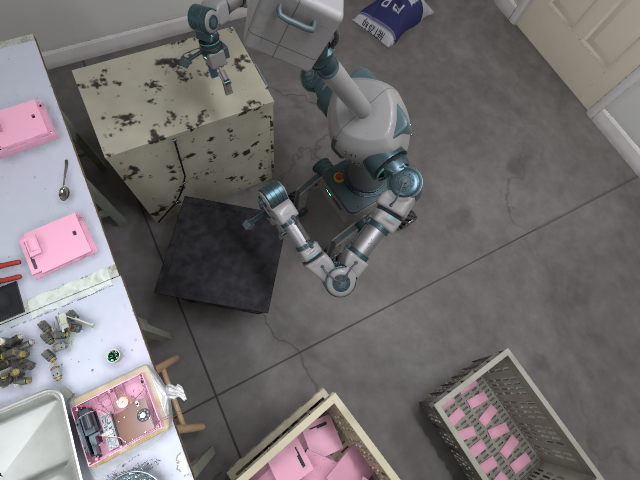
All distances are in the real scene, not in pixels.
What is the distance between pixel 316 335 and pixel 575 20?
241.6cm

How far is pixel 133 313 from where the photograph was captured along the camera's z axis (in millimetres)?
982

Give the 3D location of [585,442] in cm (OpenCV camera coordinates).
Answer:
(121.6, 92.7, 171.3)

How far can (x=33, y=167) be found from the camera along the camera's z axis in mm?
1089

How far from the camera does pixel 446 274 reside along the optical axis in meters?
1.919

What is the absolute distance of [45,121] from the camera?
1115 millimetres

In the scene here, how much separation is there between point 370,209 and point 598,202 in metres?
1.505

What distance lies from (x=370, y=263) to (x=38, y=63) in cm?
151.9

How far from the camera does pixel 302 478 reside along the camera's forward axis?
1.222 m

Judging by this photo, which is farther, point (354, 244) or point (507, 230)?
point (507, 230)

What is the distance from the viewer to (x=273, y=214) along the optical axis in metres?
1.058

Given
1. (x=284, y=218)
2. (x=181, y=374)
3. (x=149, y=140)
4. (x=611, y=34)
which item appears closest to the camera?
(x=284, y=218)

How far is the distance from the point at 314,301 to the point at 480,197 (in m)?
1.111

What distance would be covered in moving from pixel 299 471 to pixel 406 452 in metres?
0.630

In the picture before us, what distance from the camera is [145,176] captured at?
148.6 cm

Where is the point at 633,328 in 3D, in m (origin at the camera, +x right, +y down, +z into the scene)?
(1.617, 0.456, 1.929)

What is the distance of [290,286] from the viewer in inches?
71.33

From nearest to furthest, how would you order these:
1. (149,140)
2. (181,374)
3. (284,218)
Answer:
(284,218) < (149,140) < (181,374)

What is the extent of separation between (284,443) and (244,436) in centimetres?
59.5

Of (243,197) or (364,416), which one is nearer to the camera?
(364,416)

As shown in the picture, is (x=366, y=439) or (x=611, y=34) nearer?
(x=366, y=439)

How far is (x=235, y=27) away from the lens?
232.8 centimetres

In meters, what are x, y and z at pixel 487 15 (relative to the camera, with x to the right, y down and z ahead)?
(1.169, -1.566, 2.609)
